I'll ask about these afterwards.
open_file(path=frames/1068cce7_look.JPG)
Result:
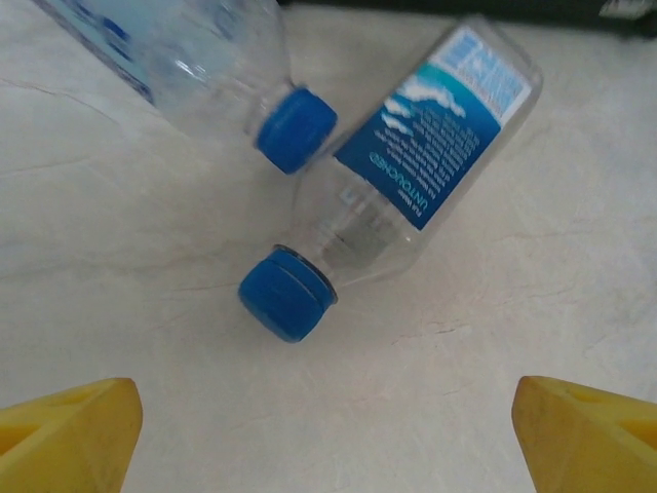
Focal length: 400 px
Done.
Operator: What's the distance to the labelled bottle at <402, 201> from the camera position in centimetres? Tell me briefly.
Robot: Maybe 13.6 centimetres.
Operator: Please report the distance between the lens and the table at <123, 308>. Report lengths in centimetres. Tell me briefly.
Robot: Maybe 16.1 centimetres.
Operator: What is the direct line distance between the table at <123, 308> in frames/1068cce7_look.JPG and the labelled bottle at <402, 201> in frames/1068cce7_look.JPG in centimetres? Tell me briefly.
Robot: Roughly 11.7 centimetres.
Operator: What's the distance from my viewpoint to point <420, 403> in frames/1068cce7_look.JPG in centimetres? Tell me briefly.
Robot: Point <420, 403> in frames/1068cce7_look.JPG sits about 17.7 centimetres away.
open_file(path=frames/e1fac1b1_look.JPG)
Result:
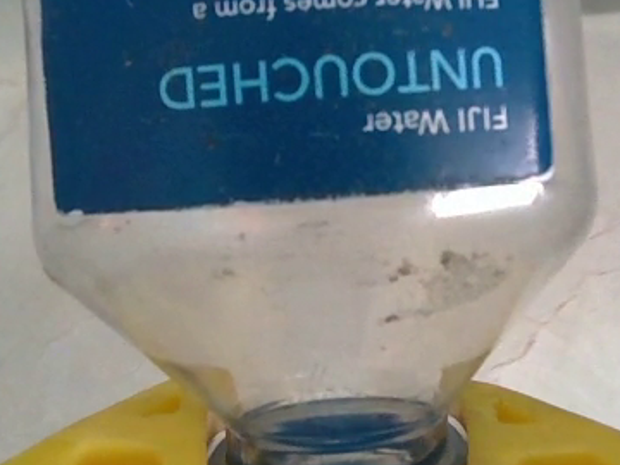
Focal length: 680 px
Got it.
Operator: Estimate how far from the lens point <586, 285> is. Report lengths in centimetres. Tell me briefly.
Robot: It's roughly 29.9 centimetres from the lens.
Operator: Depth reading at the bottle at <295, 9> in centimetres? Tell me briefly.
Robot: Somewhere near 5.0 centimetres.
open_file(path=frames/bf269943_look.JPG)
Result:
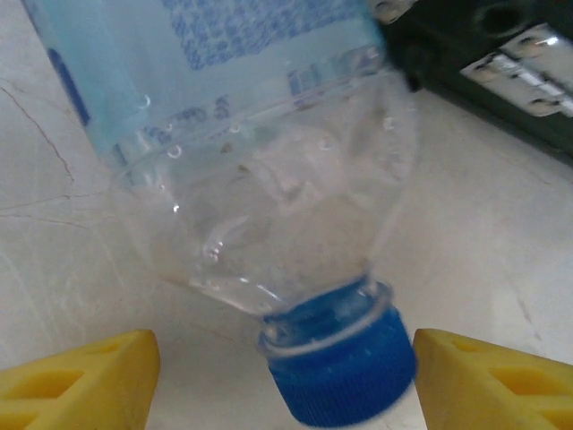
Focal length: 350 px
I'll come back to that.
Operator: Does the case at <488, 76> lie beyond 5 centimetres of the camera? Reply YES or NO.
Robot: YES
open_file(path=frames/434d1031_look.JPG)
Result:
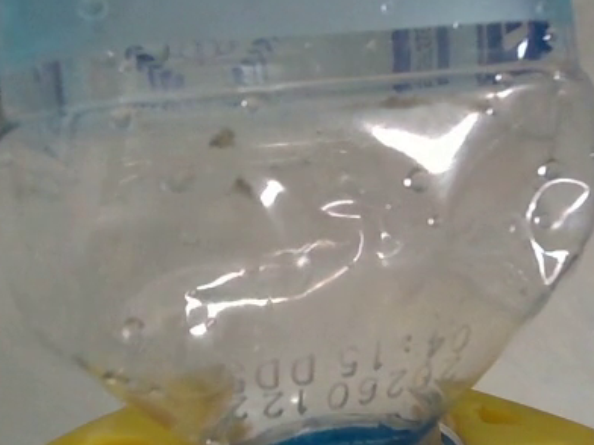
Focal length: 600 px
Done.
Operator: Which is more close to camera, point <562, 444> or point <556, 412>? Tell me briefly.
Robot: Point <562, 444>, it seems.
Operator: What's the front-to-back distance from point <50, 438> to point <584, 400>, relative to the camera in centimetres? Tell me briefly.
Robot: I'd say 5.9 centimetres.
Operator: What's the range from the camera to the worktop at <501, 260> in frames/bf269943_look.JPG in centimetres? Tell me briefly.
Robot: Roughly 12.9 centimetres.
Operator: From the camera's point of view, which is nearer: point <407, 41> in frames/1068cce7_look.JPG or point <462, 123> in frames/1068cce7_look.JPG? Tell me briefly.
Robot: That would be point <462, 123> in frames/1068cce7_look.JPG.
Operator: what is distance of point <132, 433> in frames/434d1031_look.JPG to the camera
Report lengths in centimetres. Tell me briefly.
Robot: I'd estimate 7.5 centimetres.
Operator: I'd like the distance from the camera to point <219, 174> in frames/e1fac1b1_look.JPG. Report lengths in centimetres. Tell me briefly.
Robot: Maybe 5.1 centimetres.
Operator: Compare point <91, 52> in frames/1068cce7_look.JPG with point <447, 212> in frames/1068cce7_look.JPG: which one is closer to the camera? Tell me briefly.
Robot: That's point <447, 212> in frames/1068cce7_look.JPG.
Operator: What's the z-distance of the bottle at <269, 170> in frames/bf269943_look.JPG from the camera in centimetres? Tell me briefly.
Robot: Roughly 5.2 centimetres.
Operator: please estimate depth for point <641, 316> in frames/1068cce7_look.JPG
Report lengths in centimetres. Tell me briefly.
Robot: Roughly 21.4 centimetres from the viewpoint.
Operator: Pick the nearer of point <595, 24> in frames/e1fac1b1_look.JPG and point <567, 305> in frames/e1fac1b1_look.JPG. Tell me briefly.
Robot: Point <567, 305> in frames/e1fac1b1_look.JPG, by the look of it.
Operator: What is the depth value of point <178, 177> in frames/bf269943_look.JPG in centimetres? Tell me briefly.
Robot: That's 5.1 centimetres.
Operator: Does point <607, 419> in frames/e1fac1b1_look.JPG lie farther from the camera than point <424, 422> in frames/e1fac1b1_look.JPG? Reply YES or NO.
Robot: YES
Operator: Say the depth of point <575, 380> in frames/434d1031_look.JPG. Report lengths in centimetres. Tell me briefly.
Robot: It's 32.8 centimetres away.
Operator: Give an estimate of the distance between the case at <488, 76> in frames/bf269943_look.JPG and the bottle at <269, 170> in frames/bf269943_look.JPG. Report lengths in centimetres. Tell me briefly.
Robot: The distance is about 7.9 centimetres.
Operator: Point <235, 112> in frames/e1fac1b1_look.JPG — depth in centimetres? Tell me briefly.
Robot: The depth is 5.1 centimetres.
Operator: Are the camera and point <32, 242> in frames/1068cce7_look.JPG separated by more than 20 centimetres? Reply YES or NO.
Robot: NO
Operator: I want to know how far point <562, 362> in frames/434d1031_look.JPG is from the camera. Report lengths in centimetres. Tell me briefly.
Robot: Estimated at 33.2 centimetres.
